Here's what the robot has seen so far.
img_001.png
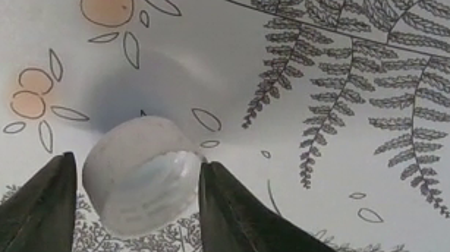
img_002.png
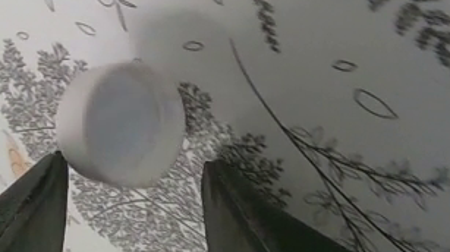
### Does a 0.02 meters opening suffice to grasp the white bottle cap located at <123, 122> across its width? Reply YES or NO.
NO.

